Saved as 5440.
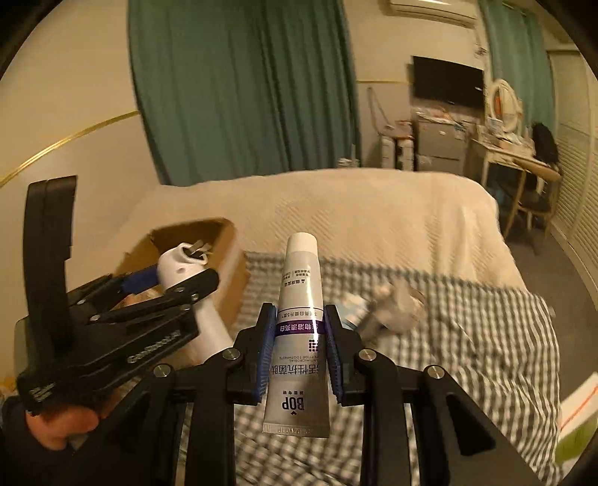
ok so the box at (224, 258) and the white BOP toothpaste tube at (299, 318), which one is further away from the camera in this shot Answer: the box
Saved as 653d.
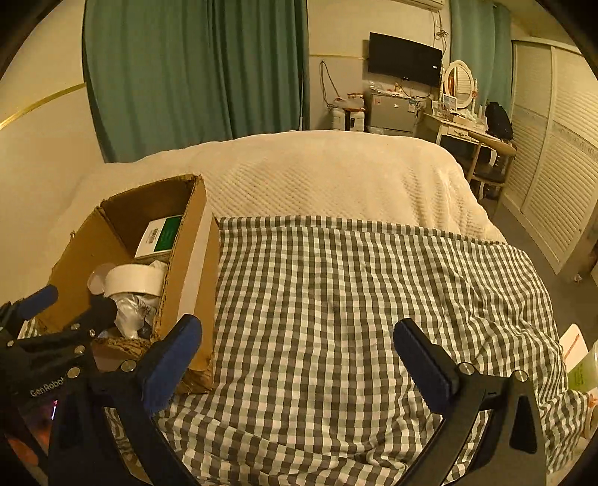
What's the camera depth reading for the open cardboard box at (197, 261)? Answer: 240 mm
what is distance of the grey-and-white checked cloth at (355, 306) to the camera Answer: 305 mm
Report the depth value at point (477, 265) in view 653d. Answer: 330 mm
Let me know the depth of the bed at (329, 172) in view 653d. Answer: 472 mm
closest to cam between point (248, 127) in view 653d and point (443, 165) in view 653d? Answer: point (443, 165) in view 653d
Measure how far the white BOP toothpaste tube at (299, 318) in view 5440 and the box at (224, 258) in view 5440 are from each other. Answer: 274 mm
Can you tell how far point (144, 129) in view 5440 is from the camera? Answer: 857 mm
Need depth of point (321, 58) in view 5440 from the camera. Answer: 1635 mm
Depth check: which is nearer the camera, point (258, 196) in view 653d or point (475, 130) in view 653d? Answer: point (258, 196) in view 653d
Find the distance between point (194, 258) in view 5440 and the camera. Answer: 178 mm
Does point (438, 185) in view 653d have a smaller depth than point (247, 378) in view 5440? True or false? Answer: false
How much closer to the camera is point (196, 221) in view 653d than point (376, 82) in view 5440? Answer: 1351 mm
